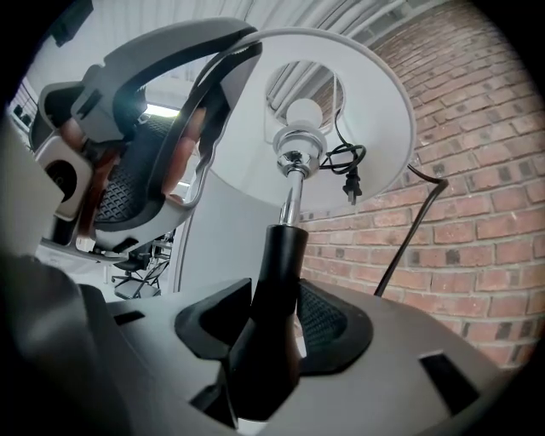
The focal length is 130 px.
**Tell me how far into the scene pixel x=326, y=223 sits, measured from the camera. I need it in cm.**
55.3

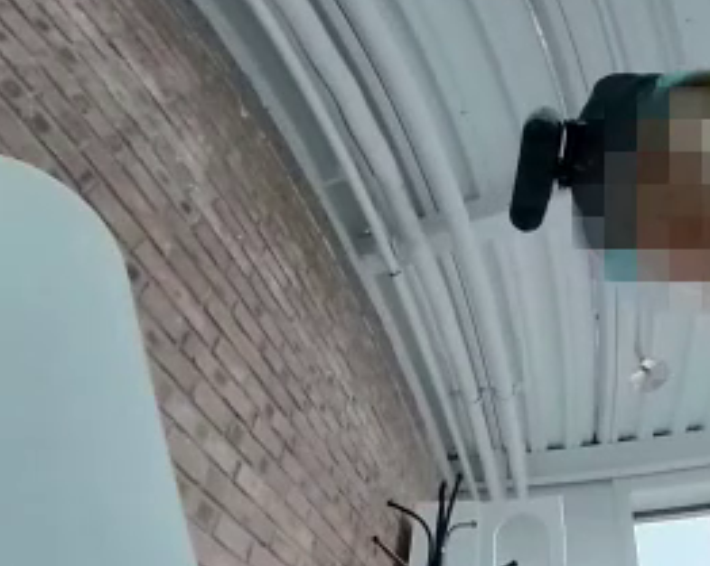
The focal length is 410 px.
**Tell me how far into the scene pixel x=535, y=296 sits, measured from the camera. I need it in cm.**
214.1

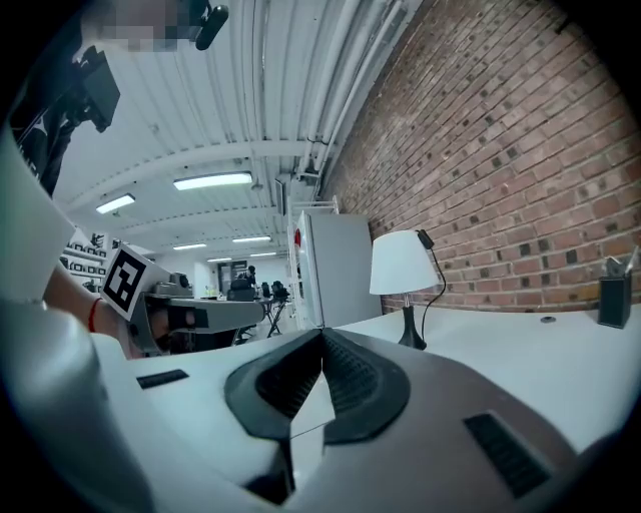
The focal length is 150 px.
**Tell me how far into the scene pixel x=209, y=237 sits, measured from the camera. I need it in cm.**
403.4

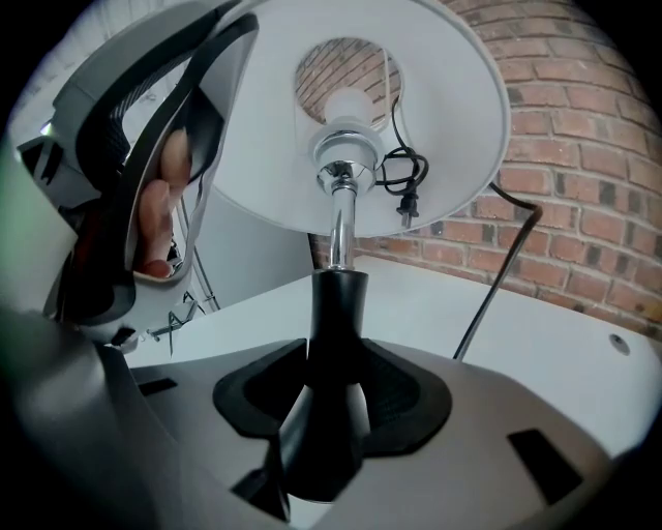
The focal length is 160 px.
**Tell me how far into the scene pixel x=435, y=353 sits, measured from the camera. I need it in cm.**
16.9

